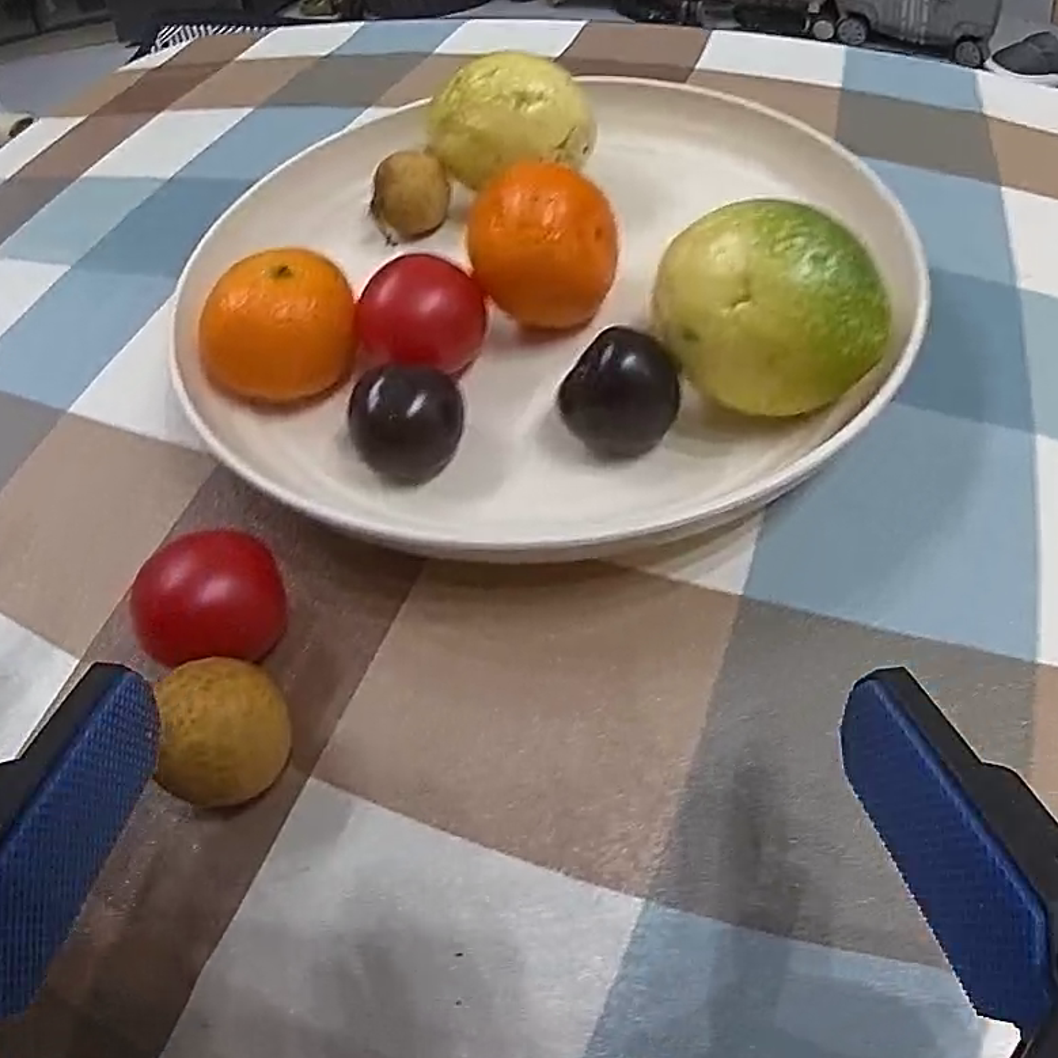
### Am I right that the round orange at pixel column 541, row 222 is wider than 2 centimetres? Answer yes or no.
Yes

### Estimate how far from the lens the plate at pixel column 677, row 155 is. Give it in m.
0.276

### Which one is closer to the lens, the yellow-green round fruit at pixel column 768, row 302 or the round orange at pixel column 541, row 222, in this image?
yellow-green round fruit

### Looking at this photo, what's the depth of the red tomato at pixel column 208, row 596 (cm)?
15.5

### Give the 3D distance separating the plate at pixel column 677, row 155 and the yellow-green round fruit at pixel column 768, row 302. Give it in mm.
134

